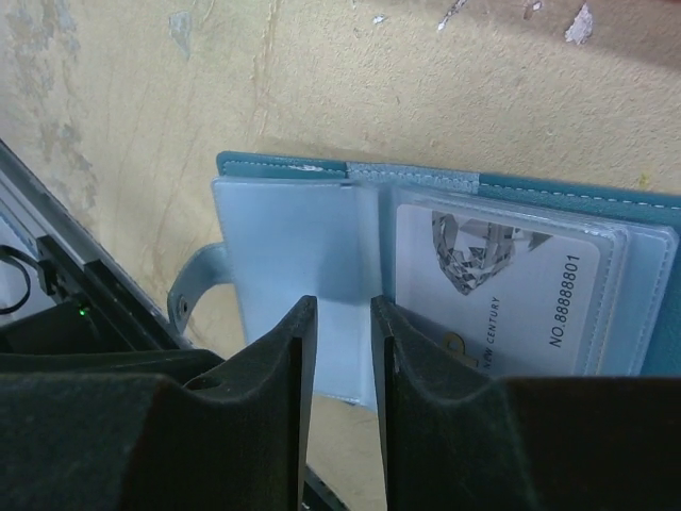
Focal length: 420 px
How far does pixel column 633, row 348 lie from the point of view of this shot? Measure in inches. 3.8 inches
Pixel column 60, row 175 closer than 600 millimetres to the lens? yep
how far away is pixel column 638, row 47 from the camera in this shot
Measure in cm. 8.6 centimetres
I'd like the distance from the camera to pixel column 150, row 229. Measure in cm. 24.9 centimetres
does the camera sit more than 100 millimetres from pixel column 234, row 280 yep
